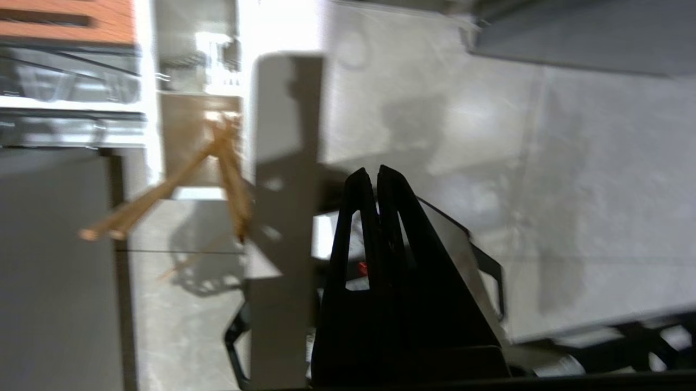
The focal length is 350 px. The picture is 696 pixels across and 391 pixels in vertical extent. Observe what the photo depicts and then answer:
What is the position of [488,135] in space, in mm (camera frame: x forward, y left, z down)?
(898, -368, -170)

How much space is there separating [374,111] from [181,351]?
79.3 cm

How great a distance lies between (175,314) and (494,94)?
0.978 m

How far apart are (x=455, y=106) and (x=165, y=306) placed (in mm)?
882

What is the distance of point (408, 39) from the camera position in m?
0.835

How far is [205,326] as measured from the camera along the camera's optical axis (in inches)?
35.71

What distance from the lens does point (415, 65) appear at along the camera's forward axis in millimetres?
846

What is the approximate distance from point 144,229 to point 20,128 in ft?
1.216

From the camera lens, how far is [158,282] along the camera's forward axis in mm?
860

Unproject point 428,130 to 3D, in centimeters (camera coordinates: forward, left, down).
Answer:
(88.2, -20.9, -17.8)

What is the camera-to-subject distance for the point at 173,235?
838mm

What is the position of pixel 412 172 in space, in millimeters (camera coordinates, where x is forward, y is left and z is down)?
(900, -173, -72)

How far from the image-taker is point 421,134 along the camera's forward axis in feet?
2.895

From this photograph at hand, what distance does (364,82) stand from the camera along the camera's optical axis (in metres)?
0.842

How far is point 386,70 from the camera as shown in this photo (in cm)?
84.1

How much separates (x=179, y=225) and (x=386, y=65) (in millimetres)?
624

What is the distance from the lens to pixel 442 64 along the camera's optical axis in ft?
2.795

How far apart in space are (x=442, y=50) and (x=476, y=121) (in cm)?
19.4
